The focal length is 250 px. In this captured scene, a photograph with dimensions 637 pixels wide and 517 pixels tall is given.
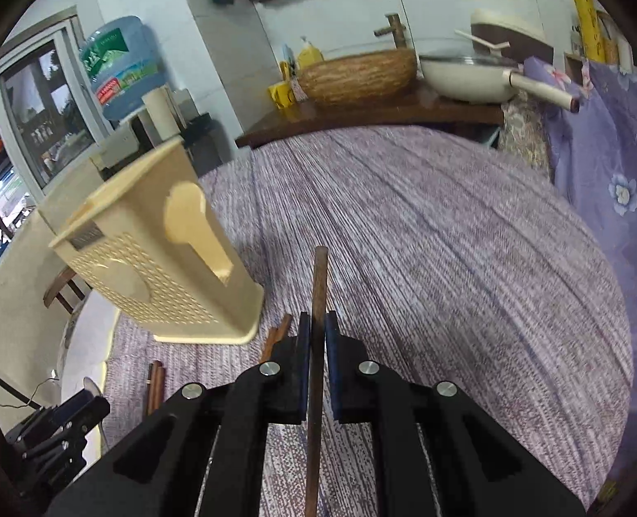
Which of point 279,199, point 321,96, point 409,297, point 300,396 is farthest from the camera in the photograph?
point 321,96

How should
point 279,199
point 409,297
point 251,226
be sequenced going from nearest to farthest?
point 409,297 < point 251,226 < point 279,199

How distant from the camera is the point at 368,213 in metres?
0.269

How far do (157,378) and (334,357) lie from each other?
20.4 cm

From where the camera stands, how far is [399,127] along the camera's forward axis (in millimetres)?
417

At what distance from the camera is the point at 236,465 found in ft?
0.128

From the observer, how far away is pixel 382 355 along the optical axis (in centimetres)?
16.1

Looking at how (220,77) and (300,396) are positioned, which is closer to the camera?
(300,396)

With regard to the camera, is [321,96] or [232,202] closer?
[232,202]

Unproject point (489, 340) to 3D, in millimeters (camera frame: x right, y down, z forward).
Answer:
(120, 58, 141)

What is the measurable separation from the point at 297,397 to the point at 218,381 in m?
0.146

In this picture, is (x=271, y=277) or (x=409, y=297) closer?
(x=409, y=297)

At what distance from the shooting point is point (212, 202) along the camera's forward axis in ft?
1.332

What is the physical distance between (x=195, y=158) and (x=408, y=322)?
2.851 ft

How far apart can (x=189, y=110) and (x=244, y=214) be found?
0.695 meters

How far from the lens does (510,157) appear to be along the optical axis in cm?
27.3

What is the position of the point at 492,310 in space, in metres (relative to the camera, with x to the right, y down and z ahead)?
(0.130, 0.039, 0.154)

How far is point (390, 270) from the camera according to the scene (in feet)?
0.688

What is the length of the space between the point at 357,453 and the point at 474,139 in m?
0.704

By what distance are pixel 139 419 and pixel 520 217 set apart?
434mm

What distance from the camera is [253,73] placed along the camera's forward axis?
75.7 cm

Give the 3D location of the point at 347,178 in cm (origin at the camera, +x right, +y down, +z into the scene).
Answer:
(4.0, -10.9, 33.2)

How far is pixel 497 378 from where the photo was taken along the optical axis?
4.77 inches
